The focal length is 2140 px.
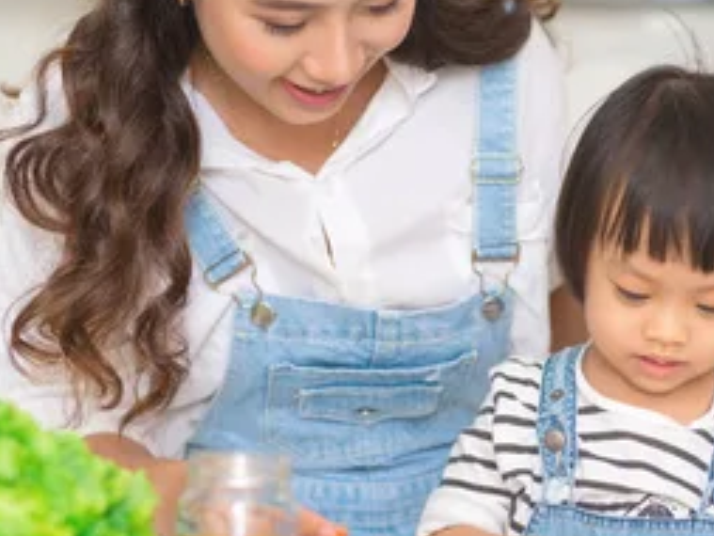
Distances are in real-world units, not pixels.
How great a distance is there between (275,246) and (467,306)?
0.16 metres

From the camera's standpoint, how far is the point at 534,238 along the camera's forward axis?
177 centimetres

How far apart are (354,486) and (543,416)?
0.22m

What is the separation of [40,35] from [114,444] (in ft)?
5.07

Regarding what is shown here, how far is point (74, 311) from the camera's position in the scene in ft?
5.39

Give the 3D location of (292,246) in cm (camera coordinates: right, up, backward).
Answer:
(-5, 2, -174)

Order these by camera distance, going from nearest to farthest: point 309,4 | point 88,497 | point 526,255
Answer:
point 88,497 < point 309,4 < point 526,255

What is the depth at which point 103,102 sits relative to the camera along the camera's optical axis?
1.68m

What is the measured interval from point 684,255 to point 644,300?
0.05m

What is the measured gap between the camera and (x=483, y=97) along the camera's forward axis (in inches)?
69.8

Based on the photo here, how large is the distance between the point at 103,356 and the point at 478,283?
0.32 metres

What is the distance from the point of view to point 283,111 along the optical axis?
5.25ft

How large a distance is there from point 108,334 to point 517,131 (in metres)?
0.38

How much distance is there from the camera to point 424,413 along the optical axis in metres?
1.74

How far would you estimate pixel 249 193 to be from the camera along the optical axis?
174 cm

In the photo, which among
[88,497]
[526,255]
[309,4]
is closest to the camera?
[88,497]

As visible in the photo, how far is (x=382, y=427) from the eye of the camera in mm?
1732

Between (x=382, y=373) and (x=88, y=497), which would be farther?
(x=382, y=373)

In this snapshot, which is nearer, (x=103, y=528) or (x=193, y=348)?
(x=103, y=528)

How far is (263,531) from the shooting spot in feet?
3.55

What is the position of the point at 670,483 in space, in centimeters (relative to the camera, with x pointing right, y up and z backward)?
(22, -15, -151)

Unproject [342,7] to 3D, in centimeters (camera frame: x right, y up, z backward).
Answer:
(-1, 18, -149)

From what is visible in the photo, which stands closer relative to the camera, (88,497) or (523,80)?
(88,497)
